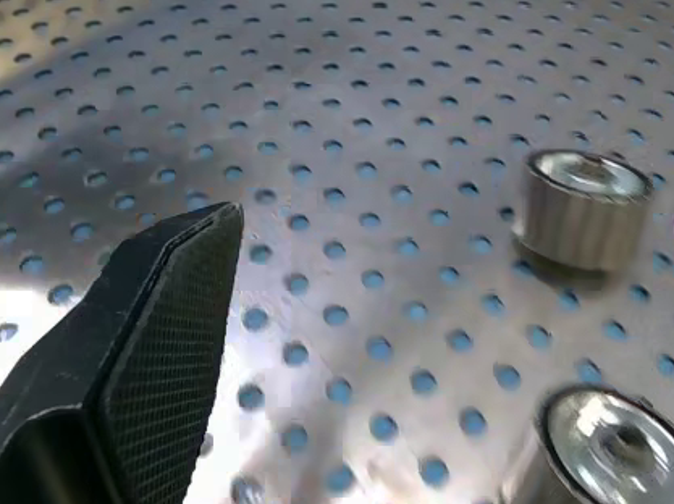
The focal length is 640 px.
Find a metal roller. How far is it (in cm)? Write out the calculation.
Location: (585, 201)
Edge pixels: (526, 195), (642, 224)
Apparent size = √((642 − 526)² + (224 − 195)²) = 120 px
Actual size ≈ 3.2 cm
Distance = focal length × actual size / apparent size = 640 × 3.2 / 120 = 17.1 cm
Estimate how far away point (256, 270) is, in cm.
18.0
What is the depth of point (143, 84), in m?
0.234
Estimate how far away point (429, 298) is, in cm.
17.7
